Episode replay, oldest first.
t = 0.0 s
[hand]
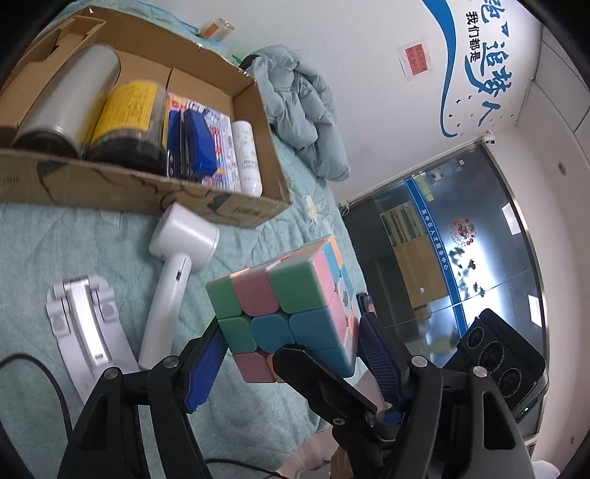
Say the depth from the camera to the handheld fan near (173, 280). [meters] 0.18 m
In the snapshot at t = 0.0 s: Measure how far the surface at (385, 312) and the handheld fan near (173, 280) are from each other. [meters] 2.63 m
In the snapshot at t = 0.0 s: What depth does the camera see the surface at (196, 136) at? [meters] 0.20 m
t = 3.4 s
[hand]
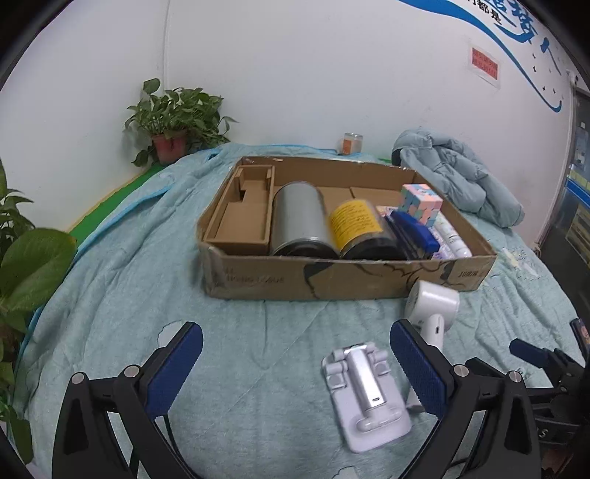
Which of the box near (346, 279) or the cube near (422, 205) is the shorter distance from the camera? The box
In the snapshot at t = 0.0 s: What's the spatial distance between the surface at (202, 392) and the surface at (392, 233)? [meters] 2.64 m
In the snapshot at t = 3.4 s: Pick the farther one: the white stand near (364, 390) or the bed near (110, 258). The bed
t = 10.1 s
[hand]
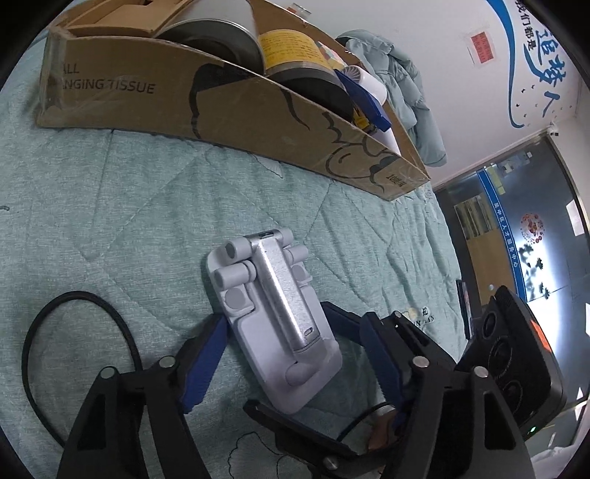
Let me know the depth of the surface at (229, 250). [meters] 0.11 m
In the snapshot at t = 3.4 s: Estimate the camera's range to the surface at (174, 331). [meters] 0.23 m
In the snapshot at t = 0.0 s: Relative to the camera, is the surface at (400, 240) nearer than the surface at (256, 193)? No
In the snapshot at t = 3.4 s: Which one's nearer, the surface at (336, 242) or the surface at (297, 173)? The surface at (336, 242)
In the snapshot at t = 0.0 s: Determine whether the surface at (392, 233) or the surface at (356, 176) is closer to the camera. The surface at (356, 176)
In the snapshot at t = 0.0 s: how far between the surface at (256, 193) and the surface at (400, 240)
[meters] 2.40 m
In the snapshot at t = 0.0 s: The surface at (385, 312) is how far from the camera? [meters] 2.46 m
